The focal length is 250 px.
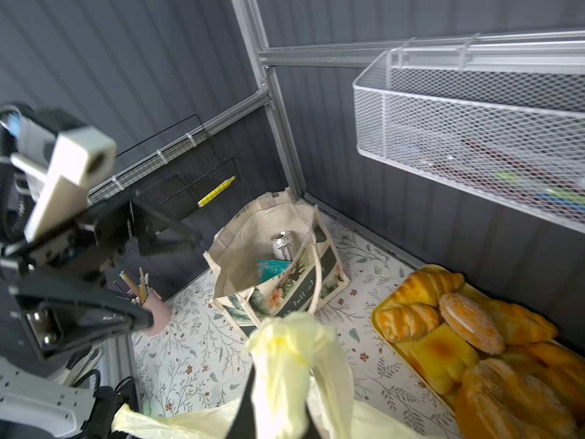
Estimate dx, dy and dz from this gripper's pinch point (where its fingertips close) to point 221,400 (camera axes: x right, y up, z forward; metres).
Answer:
(-0.152, -0.330, 0.452)

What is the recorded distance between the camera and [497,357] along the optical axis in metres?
0.449

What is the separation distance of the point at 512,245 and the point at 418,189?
0.178 meters

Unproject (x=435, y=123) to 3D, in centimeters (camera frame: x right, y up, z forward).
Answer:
(16.6, 10.5, 30.0)

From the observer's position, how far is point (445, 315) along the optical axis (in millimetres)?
498

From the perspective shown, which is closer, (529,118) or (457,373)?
(529,118)

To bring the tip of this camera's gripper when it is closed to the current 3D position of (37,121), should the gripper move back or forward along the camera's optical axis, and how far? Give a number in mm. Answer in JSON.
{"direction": "forward", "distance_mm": 46}

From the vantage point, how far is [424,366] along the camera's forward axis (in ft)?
1.520

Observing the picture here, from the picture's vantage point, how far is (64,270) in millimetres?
183

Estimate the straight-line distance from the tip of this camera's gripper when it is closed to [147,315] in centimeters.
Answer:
11.9

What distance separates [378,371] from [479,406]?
0.558 feet

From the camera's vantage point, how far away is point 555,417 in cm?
36.5

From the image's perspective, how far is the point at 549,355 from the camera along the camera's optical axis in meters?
0.455

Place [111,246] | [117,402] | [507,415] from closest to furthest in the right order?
[117,402]
[111,246]
[507,415]

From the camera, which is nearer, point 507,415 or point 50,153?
point 50,153

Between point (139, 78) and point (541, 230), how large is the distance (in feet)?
2.707

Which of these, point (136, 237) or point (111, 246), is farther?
point (136, 237)

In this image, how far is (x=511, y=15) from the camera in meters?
0.299

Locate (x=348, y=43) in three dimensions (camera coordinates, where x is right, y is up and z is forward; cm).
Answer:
(10.5, 31.8, 47.7)

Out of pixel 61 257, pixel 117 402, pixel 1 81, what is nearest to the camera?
pixel 117 402

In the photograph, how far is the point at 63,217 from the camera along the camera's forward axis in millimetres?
185

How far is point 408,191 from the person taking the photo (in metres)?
0.581

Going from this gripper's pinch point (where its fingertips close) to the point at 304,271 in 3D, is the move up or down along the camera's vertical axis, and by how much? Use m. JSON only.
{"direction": "down", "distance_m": 0.056}

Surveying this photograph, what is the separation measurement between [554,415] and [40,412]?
771mm

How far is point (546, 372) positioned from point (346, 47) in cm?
61.1

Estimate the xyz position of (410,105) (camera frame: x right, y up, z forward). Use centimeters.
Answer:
(14.0, 12.9, 30.7)

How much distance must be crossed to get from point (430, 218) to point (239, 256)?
44.6cm
